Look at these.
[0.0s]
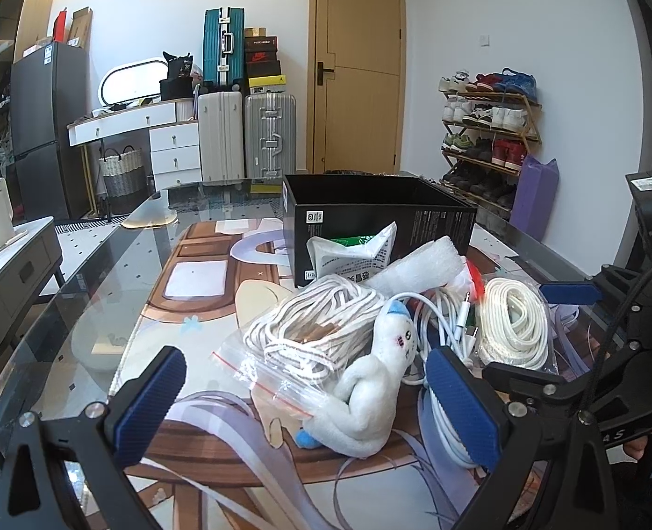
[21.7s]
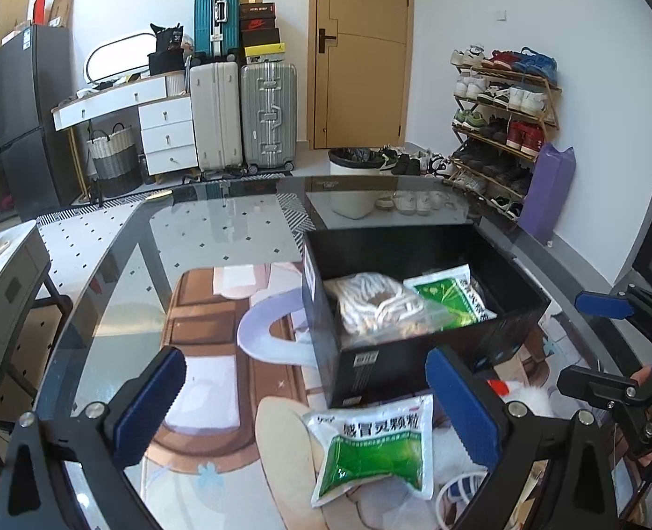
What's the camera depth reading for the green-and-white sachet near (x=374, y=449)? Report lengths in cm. About 14.2 centimeters
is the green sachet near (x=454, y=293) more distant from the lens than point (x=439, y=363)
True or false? True
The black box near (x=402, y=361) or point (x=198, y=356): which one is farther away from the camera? Point (x=198, y=356)
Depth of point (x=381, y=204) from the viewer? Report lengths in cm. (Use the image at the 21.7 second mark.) About 48.4 centimeters
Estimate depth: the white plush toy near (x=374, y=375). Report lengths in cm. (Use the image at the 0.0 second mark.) About 13.0 centimeters
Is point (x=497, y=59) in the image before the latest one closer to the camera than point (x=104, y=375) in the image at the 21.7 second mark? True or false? False
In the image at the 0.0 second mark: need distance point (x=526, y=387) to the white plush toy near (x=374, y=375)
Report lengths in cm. About 8.5 centimeters
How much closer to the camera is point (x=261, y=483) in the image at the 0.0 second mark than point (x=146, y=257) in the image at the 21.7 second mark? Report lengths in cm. 21.0 centimeters
